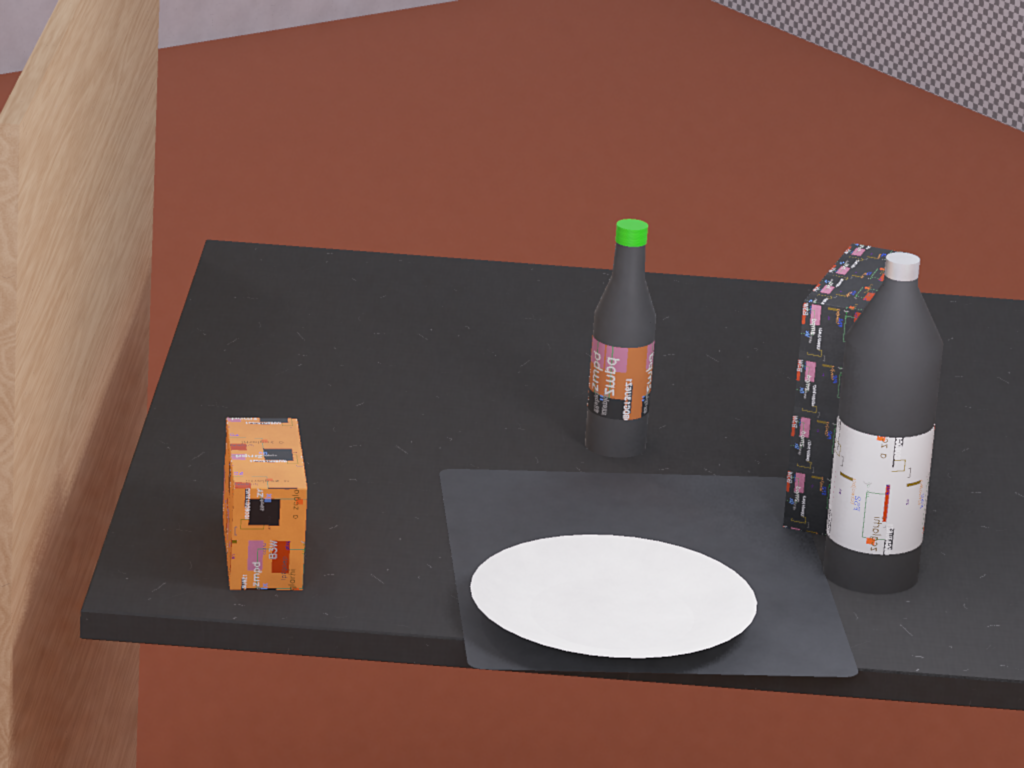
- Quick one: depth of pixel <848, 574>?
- 3.82 meters
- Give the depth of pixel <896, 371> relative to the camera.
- 3.74 meters
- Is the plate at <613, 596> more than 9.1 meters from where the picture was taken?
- no
